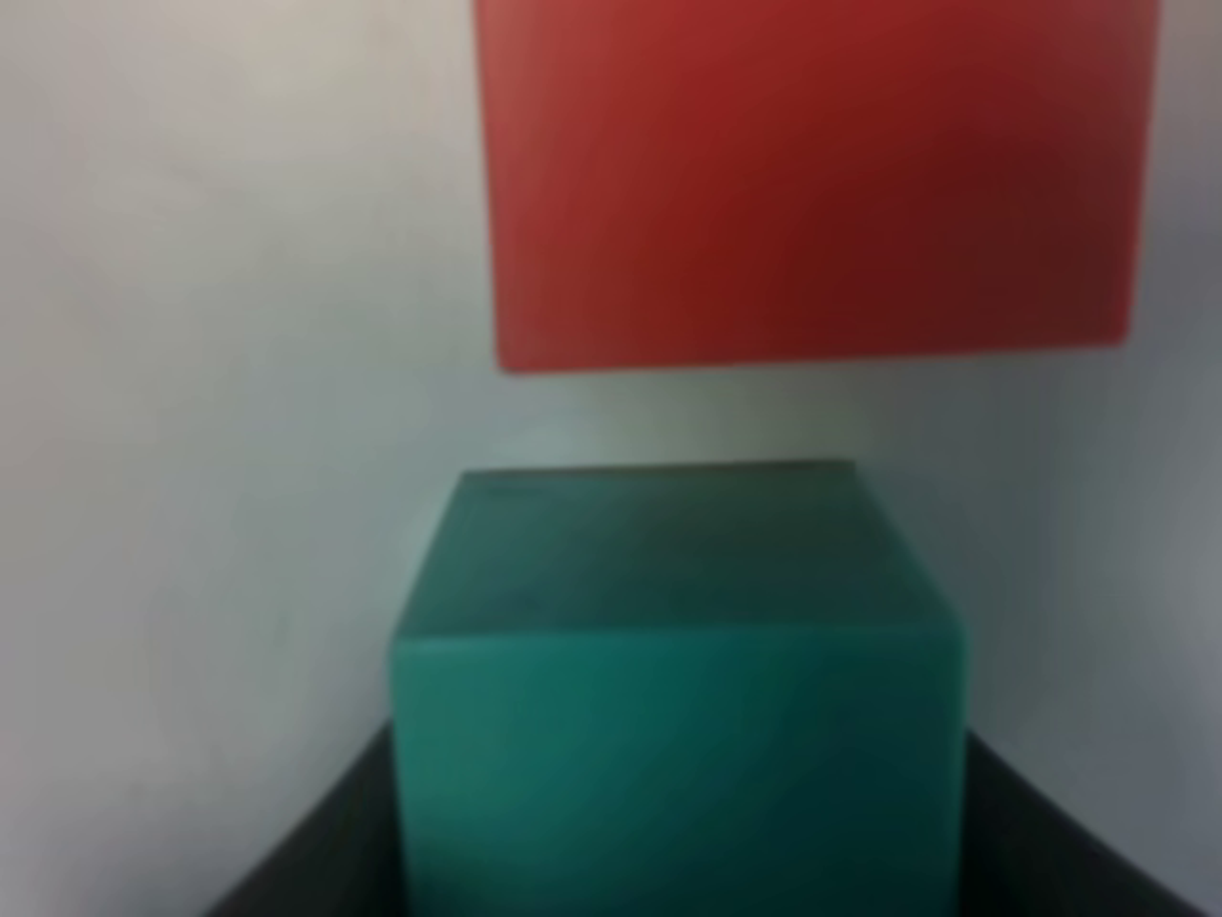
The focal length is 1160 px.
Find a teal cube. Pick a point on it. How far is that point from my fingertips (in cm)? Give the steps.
Where the fingertips would meet: pixel (638, 749), depth ≈ 12.0 cm
Teal cube: pixel (676, 686), depth ≈ 8.7 cm
Forward = object depth - fingertip depth = 8.7 - 12.0 = -3.3 cm
Right of the fingertips ≈ 0.2 cm
Down from the fingertips ≈ -1.3 cm
Straight-line distance = sqrt(forward^2 + right^2 + down^2) = sqrt((-3.3)^2 + 0.2^2 + (-1.3)^2) = 3.6 cm
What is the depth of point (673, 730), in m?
0.088
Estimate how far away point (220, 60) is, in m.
0.101
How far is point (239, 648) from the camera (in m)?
0.116
